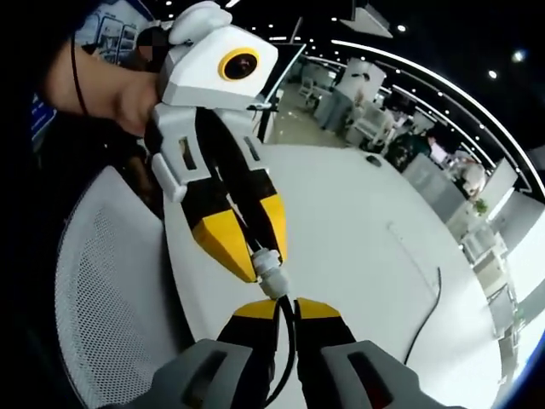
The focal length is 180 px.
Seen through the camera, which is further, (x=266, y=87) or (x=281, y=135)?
(x=281, y=135)

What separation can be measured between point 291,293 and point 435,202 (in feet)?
3.416

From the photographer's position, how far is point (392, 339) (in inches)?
10.00

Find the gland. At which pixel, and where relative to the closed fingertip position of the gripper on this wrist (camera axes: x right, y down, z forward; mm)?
(268, 273), offset (-11, -24, -18)

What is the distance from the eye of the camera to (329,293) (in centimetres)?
30.7

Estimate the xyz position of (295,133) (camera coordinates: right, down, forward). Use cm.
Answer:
(24.5, -129.1, 276.6)

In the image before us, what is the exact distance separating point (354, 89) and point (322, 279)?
143.49 inches

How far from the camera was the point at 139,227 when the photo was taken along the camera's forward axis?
9.35 inches

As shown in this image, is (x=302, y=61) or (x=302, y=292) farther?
(x=302, y=61)

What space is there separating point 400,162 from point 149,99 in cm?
245.0

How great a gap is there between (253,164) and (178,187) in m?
0.060

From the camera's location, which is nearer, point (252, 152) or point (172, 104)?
point (172, 104)

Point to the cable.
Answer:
(291, 341)

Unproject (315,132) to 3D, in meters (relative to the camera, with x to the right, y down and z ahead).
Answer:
(0.660, -1.484, 3.103)

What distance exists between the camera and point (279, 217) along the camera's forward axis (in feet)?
0.423

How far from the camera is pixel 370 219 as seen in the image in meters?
0.504

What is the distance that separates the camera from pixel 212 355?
4.6 centimetres

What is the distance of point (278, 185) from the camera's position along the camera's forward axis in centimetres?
48.2

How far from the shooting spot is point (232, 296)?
0.845ft
